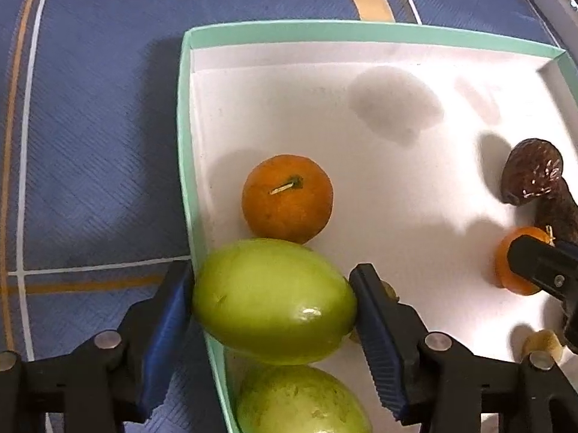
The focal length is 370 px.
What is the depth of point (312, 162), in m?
0.14
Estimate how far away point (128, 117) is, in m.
0.16
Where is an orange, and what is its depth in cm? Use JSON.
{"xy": [288, 195], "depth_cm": 13.0}
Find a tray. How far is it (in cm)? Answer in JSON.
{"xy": [411, 117], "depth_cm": 18.9}
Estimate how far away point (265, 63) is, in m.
0.18
